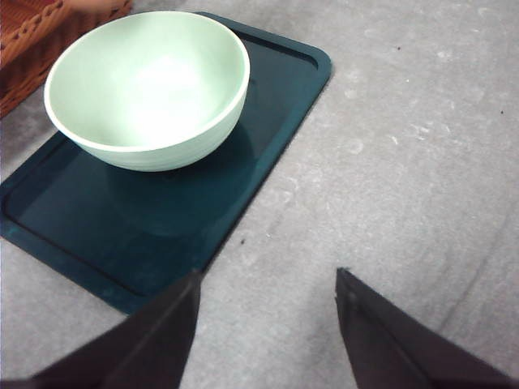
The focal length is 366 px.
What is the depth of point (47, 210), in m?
0.255
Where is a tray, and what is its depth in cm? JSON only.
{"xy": [268, 130], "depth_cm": 29.0}
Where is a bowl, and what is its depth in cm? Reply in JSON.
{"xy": [147, 88], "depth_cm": 29.3}
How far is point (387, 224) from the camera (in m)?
0.251
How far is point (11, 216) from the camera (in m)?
0.253
